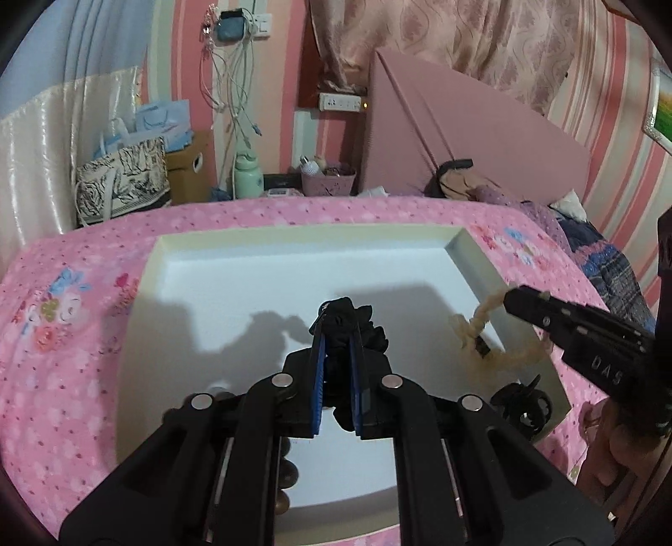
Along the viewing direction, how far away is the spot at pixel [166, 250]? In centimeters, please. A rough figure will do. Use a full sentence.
In this image, the depth of the spot at pixel [166, 250] is roughly 21 centimetres.
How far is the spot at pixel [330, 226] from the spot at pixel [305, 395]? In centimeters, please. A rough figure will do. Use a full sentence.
The spot at pixel [305, 395] lies at a distance from the spot at pixel [330, 226] of about 18 centimetres.
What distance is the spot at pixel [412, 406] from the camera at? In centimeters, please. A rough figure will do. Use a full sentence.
The scene depth at the spot at pixel [412, 406] is 7 centimetres.
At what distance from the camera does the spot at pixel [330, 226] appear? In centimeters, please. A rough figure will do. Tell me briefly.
The depth of the spot at pixel [330, 226] is 24 centimetres.
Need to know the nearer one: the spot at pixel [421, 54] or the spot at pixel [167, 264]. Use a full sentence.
In this photo, of the spot at pixel [421, 54] and the spot at pixel [167, 264], the one closer to the camera is the spot at pixel [167, 264].
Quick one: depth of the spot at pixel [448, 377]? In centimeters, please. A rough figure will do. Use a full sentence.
The distance from the camera to the spot at pixel [448, 377] is 18 centimetres.
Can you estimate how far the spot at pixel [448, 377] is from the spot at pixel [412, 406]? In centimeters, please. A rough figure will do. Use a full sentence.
From the spot at pixel [412, 406] to the spot at pixel [448, 377] it is 14 centimetres.
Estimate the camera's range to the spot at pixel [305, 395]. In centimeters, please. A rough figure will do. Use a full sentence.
Looking through the camera, the spot at pixel [305, 395] is about 8 centimetres away.
